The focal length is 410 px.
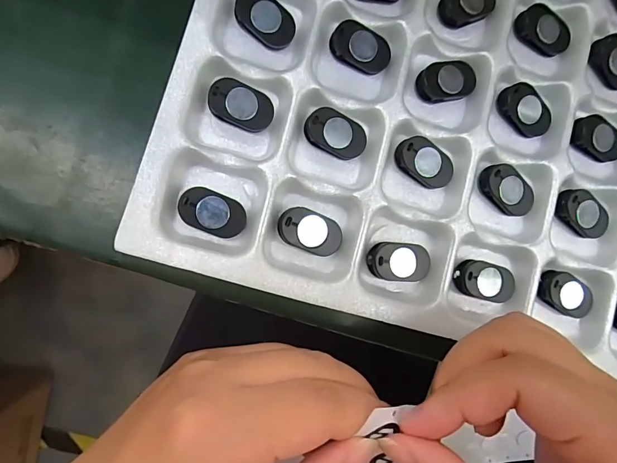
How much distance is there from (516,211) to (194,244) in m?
0.153

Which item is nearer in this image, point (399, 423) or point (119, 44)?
point (399, 423)

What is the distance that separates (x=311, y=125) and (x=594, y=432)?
0.146 metres

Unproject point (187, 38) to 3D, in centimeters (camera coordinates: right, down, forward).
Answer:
(-5.1, -8.1, 17.0)

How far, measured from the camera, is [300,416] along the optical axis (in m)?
0.129

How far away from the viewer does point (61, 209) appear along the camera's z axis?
172 mm

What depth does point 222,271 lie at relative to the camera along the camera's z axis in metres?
0.167

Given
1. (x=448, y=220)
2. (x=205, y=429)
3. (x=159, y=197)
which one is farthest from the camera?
(x=448, y=220)

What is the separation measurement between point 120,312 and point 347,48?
90.8 cm

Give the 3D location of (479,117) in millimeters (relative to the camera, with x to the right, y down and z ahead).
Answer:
(82, -55, 195)

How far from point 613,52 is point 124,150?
9.64 inches

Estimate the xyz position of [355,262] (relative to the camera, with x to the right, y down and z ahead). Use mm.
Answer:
(21, 14, 180)

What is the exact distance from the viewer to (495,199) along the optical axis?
0.644 ft

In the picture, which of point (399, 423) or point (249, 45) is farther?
point (249, 45)

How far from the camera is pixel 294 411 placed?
0.423 feet

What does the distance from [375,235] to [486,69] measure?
0.097m

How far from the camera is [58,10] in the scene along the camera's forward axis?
17.5cm

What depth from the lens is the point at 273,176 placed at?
17.5 cm

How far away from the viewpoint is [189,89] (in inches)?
6.75

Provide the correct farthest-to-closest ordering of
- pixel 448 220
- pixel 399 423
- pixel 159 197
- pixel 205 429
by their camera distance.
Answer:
1. pixel 448 220
2. pixel 159 197
3. pixel 399 423
4. pixel 205 429

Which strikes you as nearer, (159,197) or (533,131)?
(159,197)

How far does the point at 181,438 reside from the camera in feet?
0.379
